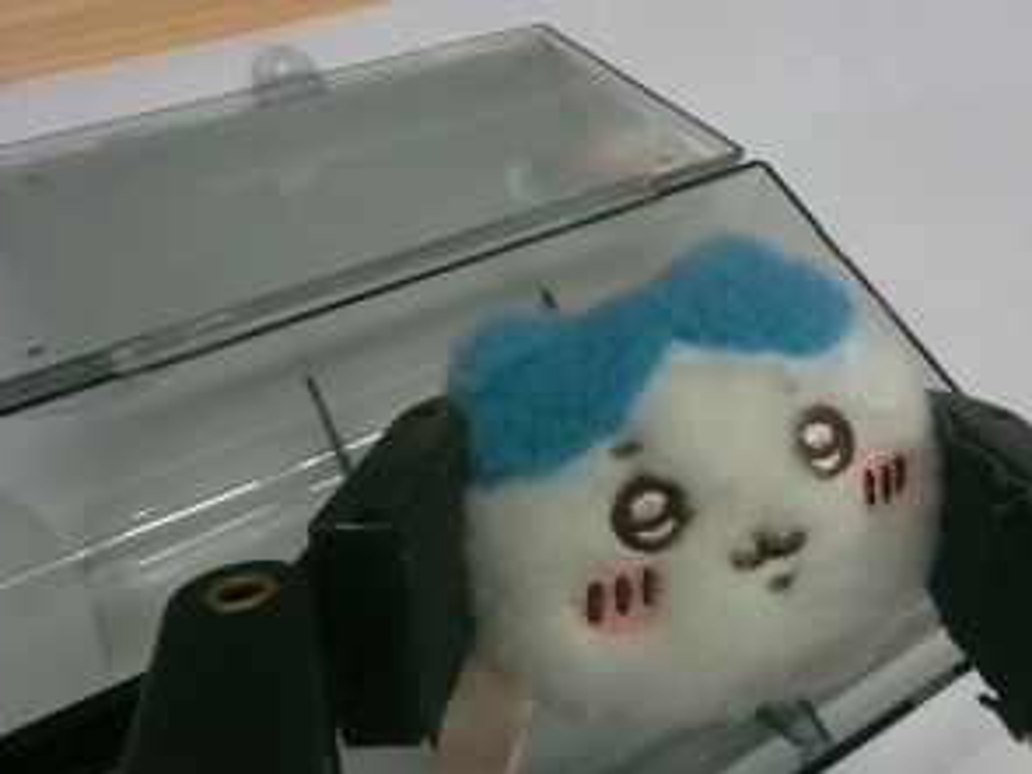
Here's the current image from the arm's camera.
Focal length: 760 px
Query: Quick check: width of the little blue-and-white plush near (704, 492) in cm? Leave out the unit.
Result: 5.0
